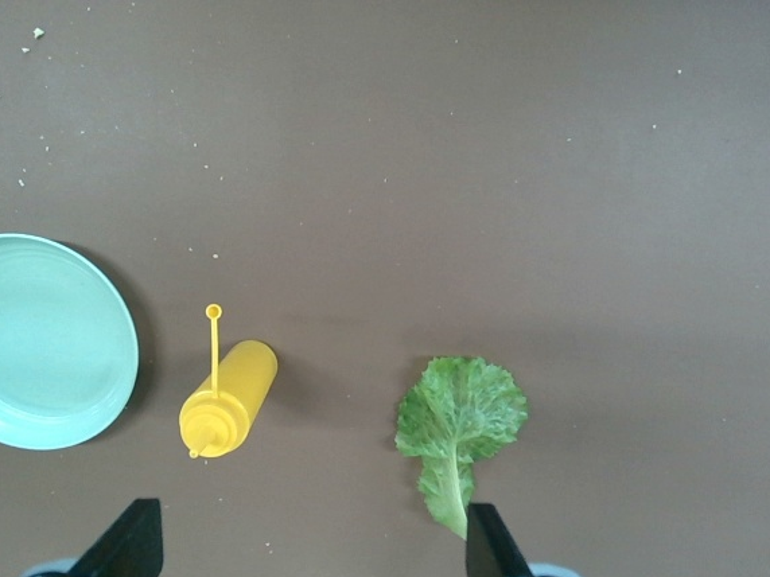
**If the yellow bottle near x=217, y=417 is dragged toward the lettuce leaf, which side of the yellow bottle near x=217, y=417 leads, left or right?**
right

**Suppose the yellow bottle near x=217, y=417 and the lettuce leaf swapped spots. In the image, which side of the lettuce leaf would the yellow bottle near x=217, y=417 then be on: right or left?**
right

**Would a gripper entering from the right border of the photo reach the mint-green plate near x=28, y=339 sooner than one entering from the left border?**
no

